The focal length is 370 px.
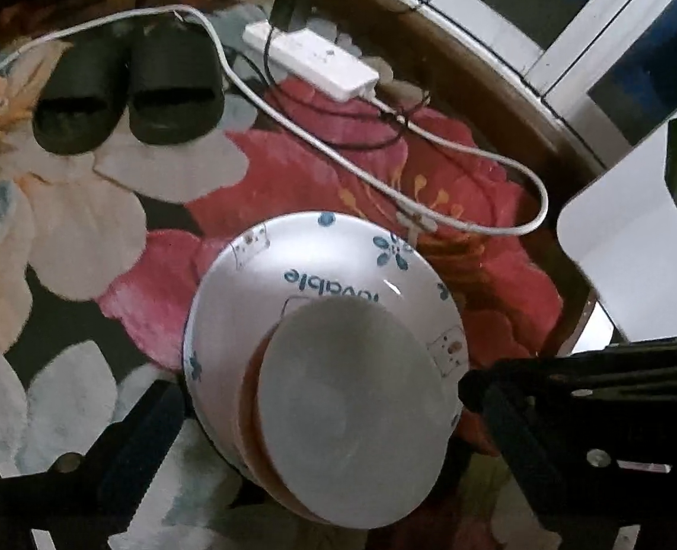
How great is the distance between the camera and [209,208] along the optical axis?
0.29 metres

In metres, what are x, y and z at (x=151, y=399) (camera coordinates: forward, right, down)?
(0.093, -0.055, 0.037)

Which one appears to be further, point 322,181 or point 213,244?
point 322,181

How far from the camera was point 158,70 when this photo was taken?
0.28 m

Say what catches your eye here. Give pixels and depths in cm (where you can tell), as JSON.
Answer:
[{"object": "white power strip", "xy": [309, 57], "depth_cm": 40.2}, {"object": "rug", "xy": [13, 253]}]

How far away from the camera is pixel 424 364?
7.30 inches

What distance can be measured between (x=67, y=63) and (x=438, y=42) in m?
0.50

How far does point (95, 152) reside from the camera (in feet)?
0.90

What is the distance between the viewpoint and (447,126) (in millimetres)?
480

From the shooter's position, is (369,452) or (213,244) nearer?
(369,452)

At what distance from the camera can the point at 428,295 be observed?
0.859 feet

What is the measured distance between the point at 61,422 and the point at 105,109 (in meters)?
0.27

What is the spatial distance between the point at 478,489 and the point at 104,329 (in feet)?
1.05

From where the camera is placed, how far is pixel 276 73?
405mm

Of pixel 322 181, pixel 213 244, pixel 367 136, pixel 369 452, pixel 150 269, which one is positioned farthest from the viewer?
pixel 367 136

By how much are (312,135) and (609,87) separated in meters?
0.41

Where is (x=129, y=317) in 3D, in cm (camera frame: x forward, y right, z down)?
(23.0, -14.9, 3.0)

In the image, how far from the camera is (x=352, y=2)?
501mm
